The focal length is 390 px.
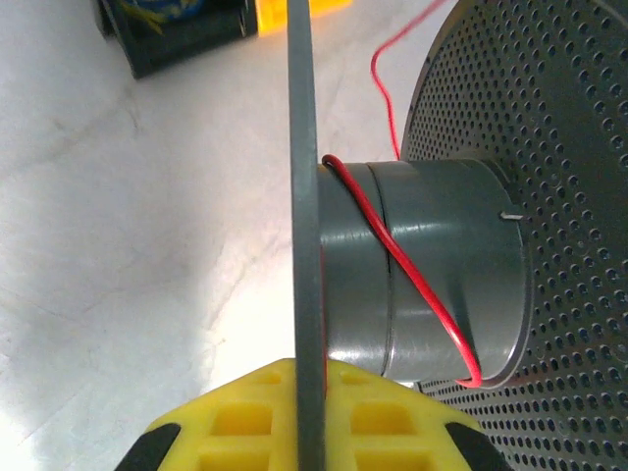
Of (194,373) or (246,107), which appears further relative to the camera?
(246,107)

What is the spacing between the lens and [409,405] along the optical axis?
0.069 meters

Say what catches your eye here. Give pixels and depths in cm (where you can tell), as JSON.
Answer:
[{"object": "red cable", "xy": [422, 287]}, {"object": "black spool", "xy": [432, 245], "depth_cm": 11.5}]

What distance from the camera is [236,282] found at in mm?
354

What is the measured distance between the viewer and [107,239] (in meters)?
0.317

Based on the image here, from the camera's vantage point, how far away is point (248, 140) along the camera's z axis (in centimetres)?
37.2

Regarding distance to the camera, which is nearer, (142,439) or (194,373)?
(142,439)

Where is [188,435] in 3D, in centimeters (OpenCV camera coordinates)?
(-1.9, 3.2, 6.1)

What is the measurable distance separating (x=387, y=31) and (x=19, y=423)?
1.692 feet

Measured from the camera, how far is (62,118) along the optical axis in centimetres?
31.3

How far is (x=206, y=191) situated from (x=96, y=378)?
0.178 m

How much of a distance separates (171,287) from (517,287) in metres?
0.286

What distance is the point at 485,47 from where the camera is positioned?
0.130 metres

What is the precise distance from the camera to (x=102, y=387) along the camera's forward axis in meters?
0.304

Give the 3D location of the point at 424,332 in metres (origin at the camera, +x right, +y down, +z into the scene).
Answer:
(0.035, 0.029, 0.115)

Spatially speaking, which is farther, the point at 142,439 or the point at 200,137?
the point at 200,137

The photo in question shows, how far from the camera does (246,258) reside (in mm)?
360

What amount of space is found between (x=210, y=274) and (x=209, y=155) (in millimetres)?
109
